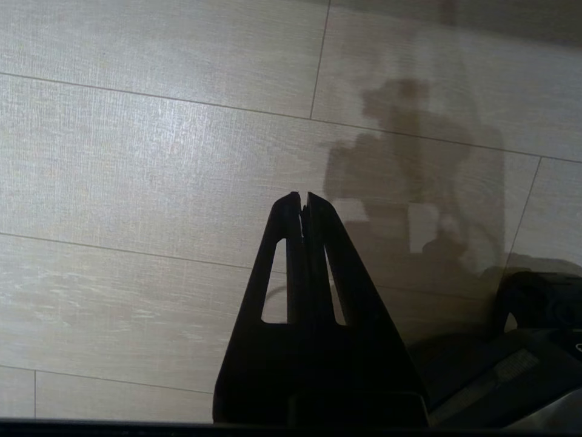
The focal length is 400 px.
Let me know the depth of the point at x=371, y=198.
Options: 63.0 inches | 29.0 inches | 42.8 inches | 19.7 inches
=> 19.7 inches
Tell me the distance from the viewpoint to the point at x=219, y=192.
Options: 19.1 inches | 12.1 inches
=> 19.1 inches
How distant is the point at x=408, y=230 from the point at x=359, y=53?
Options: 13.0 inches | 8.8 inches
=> 8.8 inches
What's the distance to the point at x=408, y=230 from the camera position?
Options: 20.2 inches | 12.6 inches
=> 20.2 inches
